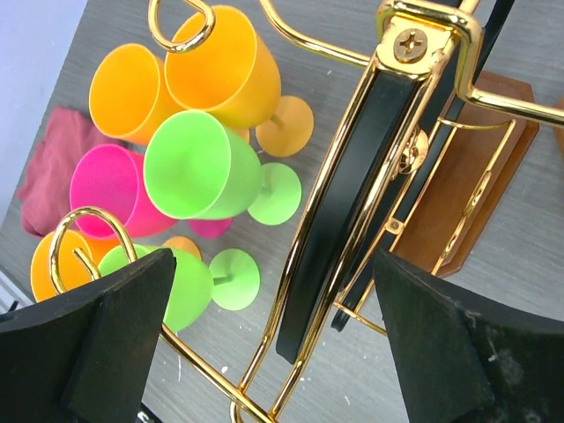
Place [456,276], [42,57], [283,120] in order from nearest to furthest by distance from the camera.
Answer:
[456,276] < [283,120] < [42,57]

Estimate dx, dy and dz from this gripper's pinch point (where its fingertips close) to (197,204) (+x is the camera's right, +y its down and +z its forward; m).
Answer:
(-0.067, -0.028, 0.152)

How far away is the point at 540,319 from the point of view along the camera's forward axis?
7.6cm

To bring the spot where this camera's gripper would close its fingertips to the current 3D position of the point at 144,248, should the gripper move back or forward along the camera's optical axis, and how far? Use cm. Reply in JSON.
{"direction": "forward", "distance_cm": 12.8}

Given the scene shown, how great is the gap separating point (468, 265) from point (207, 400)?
34.2 cm

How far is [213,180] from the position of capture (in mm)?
318

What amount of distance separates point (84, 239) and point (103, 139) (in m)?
0.26

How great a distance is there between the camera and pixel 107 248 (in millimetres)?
310

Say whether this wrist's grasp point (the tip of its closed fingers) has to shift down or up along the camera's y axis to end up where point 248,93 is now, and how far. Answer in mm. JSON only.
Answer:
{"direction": "up", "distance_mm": 110}

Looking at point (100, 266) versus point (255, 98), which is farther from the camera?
point (100, 266)

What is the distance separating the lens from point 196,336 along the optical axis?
0.44 metres

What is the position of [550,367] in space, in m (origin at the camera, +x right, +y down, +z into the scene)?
(0.043, 0.024, 0.054)

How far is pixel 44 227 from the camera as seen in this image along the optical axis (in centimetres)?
52.1

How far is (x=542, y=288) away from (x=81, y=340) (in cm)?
36.2

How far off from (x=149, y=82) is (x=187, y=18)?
0.21 metres

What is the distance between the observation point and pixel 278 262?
16.03 inches

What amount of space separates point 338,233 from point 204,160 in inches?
8.85

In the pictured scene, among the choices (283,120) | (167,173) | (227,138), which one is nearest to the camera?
(227,138)

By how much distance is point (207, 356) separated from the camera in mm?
435

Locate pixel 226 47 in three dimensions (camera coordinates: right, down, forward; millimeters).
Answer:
(-44, -144, 293)

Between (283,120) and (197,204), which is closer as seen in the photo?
(197,204)

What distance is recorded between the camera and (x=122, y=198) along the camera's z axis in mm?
343

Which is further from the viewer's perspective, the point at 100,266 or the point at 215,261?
the point at 215,261

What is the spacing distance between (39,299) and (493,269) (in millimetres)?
426

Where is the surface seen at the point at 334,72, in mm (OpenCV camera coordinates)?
(66, -164, 397)

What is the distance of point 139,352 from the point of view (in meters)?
0.11

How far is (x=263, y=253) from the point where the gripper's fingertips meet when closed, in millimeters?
267
